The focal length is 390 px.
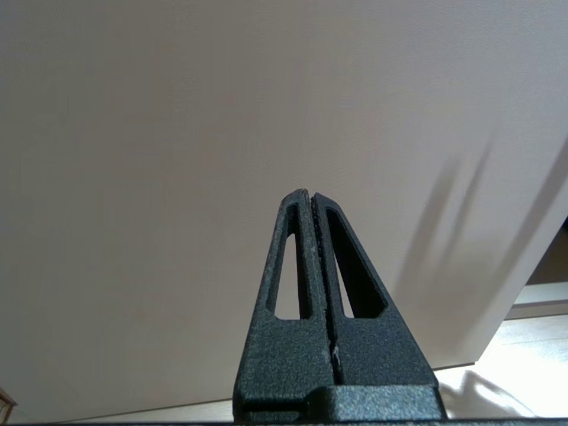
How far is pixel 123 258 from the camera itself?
0.495 meters

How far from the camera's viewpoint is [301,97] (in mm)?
401

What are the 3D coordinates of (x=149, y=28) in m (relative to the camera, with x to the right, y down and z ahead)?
(-0.120, -0.164, 0.337)

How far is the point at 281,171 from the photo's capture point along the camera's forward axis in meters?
0.452

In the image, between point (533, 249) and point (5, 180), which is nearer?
point (5, 180)

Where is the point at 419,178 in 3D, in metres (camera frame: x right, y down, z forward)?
(0.169, -0.044, 0.493)

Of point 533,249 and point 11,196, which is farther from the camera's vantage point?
point 533,249

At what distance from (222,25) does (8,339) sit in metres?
0.554

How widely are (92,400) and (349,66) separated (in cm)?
73.0

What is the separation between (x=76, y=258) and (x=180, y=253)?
13.0 centimetres

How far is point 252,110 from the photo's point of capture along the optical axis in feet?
1.314

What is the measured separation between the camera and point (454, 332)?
2.464 feet

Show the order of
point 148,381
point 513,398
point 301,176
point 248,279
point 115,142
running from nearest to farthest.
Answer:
point 115,142, point 301,176, point 248,279, point 148,381, point 513,398

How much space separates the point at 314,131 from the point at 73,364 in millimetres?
551

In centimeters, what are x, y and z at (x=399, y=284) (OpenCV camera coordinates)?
(18.2, 11.5, 62.3)

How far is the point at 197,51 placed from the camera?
0.356m

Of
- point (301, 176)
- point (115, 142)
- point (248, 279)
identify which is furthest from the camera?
point (248, 279)

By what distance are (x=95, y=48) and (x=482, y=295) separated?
2.250 feet

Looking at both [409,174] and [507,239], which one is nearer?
[409,174]

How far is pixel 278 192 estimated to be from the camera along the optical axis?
469 millimetres

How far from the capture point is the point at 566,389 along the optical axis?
82.0 cm

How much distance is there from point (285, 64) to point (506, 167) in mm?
326

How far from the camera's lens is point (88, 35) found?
33.2cm
